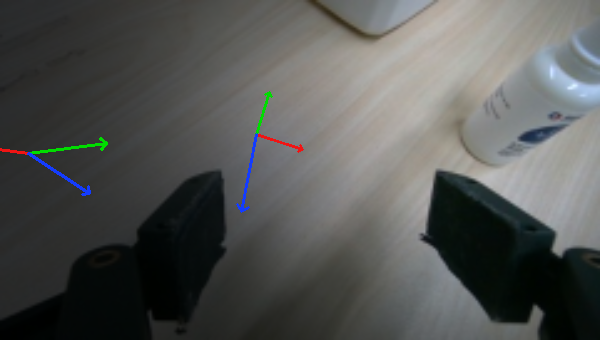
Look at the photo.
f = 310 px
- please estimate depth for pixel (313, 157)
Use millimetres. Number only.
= 143
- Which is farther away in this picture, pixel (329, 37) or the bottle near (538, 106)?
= pixel (329, 37)
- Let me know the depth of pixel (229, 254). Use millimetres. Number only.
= 120
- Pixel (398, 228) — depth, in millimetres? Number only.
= 132
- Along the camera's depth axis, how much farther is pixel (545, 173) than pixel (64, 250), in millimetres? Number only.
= 41
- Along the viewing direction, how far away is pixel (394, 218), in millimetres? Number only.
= 134
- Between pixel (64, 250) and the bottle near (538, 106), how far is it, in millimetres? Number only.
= 187
